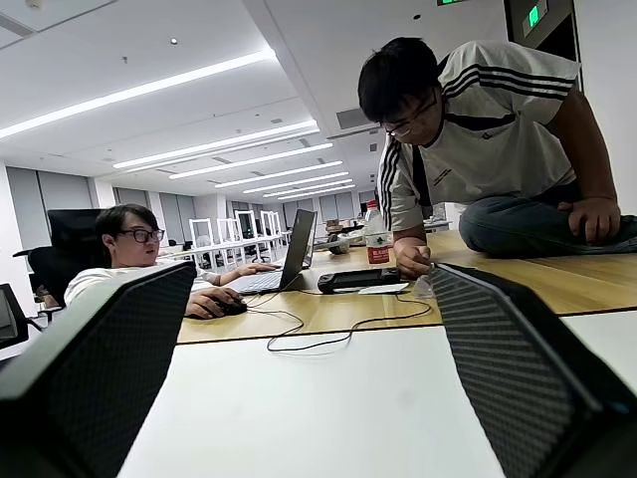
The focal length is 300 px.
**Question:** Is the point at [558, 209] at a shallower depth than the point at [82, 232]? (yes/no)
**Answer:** Yes

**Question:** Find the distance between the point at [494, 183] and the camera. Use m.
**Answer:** 0.912

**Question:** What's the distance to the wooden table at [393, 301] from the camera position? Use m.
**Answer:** 0.587

